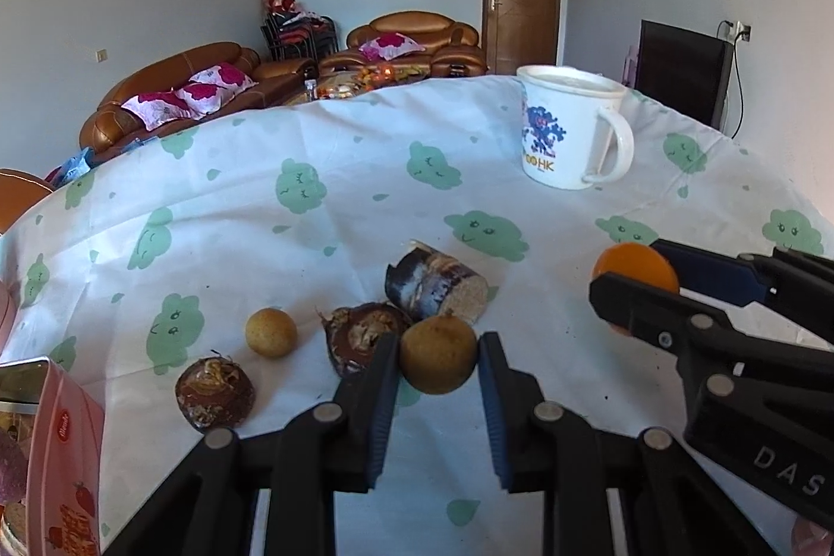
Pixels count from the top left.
> to bring the cut dark root to the small brown fruit at pixel 438,361, closer to camera or farther from camera?
closer
> Quick check: is the small brown fruit at pixel 438,361 less than 4 cm wide? Answer yes or no.
Yes.
